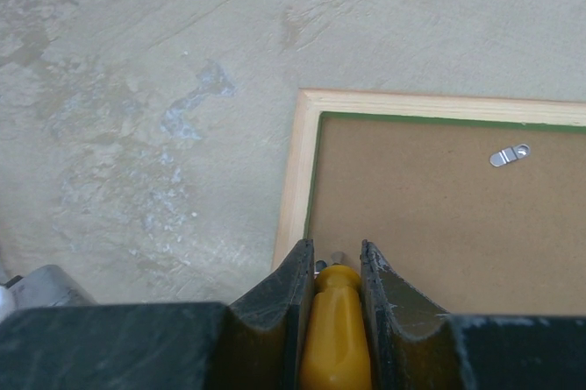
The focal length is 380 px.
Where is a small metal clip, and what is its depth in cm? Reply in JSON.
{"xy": [514, 152], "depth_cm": 22.2}
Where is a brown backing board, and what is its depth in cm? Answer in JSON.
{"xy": [566, 232], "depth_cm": 20.7}
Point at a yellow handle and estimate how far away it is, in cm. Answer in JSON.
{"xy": [336, 364], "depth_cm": 8.5}
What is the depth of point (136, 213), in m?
0.23
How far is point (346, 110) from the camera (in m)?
0.23
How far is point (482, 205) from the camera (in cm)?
21.5
